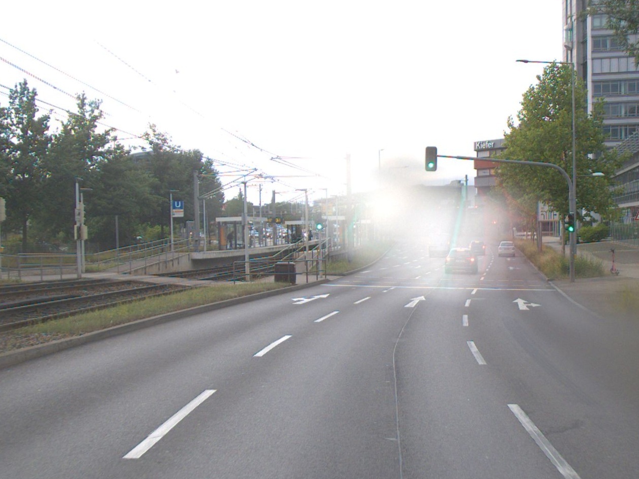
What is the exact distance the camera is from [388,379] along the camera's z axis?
392 inches

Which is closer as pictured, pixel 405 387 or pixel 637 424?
pixel 637 424

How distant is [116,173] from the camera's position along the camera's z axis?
250ft

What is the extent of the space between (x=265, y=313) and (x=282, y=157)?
126 ft

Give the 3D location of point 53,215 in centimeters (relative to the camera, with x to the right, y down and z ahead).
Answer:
(-2268, -191, 7226)

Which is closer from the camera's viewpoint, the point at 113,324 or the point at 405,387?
the point at 405,387

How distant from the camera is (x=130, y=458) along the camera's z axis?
20.6 feet

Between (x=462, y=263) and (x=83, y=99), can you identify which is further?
(x=83, y=99)

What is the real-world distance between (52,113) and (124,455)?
198ft

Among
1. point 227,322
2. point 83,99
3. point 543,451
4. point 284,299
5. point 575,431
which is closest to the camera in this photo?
point 543,451

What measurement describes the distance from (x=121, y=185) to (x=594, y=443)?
7108cm

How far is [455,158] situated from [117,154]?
1859 inches

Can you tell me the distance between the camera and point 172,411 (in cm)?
796

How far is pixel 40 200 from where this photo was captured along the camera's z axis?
2477 inches

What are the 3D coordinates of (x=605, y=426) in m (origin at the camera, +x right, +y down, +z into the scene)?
(2.60, 1.63, 7.30)

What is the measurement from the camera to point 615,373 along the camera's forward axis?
1048 cm

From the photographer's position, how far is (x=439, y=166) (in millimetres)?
36791

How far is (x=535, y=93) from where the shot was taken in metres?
48.3

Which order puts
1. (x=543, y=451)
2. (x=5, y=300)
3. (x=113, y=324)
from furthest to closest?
(x=5, y=300) → (x=113, y=324) → (x=543, y=451)

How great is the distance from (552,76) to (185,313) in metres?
34.6

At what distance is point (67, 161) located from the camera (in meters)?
64.7

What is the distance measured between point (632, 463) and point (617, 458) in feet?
0.78

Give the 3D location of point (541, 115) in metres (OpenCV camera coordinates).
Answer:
(13.04, -6.97, 47.56)
